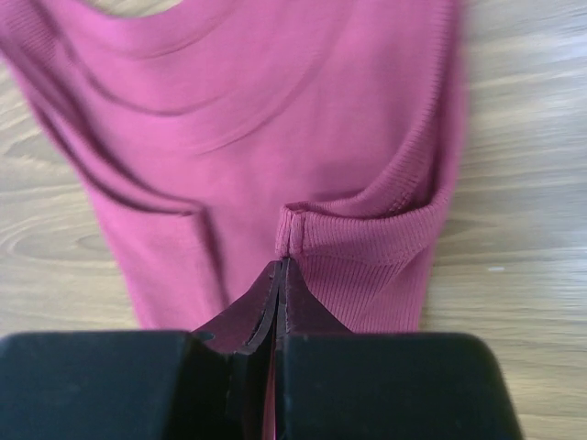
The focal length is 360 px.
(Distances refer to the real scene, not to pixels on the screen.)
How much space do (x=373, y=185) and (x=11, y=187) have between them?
28.8 centimetres

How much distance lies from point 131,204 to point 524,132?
0.666ft

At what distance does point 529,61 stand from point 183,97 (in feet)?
0.489

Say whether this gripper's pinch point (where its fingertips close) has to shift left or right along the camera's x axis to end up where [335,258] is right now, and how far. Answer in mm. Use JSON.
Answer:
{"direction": "right", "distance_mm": 23}

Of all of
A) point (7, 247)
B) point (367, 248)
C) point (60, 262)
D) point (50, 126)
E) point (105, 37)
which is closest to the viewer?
point (367, 248)

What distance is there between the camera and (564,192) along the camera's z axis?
127 mm

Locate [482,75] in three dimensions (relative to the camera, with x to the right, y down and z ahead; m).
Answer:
(0.066, -0.052, 0.127)

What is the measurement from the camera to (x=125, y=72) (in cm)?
19.3

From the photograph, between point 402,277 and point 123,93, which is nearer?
point 402,277

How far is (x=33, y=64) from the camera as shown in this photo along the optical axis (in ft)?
0.702

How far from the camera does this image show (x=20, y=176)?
27.1 centimetres

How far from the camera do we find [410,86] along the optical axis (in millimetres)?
137

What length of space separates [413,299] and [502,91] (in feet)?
0.293

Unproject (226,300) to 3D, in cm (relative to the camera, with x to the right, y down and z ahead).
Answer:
(-4.1, 4.6, 21.5)

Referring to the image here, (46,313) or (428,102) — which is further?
(46,313)

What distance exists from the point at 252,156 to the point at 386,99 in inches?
2.69

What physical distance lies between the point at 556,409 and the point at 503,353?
0.101 feet

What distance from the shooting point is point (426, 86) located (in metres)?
0.133

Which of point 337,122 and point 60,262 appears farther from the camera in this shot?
point 60,262

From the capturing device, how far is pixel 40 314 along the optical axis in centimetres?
32.5

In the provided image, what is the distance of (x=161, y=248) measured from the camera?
215 mm

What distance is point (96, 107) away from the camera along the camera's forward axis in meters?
0.210

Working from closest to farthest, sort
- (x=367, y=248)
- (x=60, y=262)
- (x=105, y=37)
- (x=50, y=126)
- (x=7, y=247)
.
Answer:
(x=367, y=248), (x=105, y=37), (x=50, y=126), (x=60, y=262), (x=7, y=247)

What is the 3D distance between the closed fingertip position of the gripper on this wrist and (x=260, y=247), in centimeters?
4.5

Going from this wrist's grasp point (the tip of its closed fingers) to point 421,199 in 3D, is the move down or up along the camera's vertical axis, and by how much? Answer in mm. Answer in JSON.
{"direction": "up", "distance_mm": 29}

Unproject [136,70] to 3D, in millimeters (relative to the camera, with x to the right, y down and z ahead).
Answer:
(-84, -80, 189)

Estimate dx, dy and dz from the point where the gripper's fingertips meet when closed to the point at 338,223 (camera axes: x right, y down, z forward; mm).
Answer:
(24, -19, 4)
